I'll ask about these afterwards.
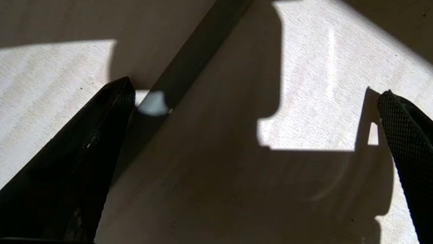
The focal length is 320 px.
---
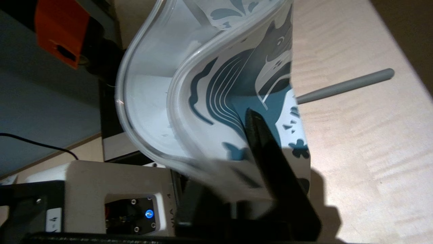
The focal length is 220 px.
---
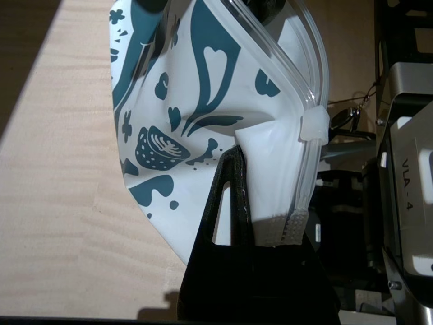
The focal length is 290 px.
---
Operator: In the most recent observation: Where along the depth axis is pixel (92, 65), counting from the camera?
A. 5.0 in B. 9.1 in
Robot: B. 9.1 in
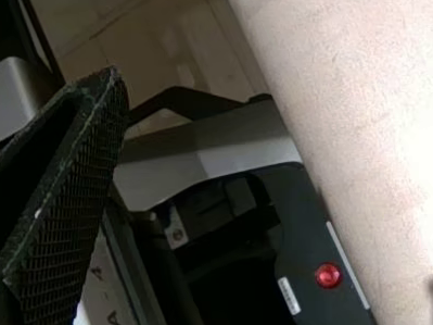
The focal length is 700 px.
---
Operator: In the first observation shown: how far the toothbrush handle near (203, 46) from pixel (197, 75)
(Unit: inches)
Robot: 0.4 in.
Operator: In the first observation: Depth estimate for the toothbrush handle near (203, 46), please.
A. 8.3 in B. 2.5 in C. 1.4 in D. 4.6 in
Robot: D. 4.6 in
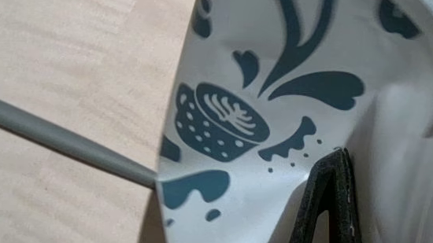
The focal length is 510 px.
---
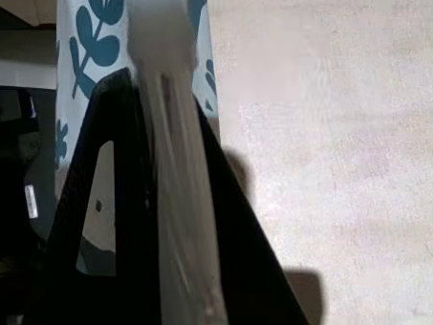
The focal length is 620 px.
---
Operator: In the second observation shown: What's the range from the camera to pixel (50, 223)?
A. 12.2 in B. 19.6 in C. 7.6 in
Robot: C. 7.6 in
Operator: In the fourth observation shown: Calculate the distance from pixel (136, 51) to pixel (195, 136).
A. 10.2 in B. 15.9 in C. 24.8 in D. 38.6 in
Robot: B. 15.9 in
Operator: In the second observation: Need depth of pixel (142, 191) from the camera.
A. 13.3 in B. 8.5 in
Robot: A. 13.3 in
